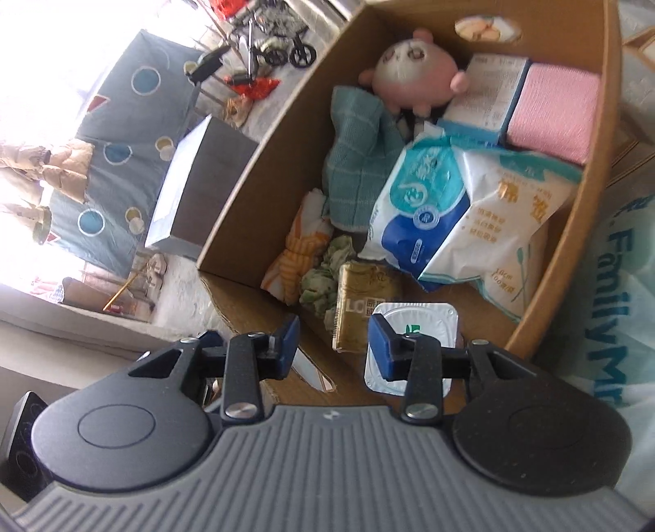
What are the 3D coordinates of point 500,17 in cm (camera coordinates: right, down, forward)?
(17.7, -24.9, 21.0)

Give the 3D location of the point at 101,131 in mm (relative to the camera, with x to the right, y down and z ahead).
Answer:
(-1779, -942, 1703)

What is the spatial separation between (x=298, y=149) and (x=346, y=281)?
0.534 ft

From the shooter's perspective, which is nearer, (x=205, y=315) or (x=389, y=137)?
(x=389, y=137)

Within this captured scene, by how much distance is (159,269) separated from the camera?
2187 mm

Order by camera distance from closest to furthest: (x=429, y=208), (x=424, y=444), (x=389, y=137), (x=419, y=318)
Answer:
(x=424, y=444), (x=419, y=318), (x=429, y=208), (x=389, y=137)

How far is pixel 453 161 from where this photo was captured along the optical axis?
241 millimetres

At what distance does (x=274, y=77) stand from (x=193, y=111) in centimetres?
74.1

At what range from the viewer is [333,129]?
0.34 m

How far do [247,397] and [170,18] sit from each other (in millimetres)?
3077

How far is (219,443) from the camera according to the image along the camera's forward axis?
46 millimetres

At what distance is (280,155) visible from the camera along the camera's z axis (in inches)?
12.28

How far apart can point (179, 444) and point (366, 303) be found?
0.700 feet

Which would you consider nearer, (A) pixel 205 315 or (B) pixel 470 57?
(B) pixel 470 57

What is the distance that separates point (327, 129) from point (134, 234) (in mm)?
2370

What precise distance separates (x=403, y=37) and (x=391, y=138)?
6.67 inches

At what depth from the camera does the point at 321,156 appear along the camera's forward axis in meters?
0.34

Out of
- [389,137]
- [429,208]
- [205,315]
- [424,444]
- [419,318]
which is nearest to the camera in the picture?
[424,444]

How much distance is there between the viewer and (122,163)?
6.192 ft

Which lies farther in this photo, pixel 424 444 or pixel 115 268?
pixel 115 268

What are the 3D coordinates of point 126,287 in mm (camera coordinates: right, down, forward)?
(-1758, 283, 2156)

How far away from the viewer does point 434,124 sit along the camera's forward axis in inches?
12.25

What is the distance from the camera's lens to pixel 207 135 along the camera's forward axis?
1243 mm
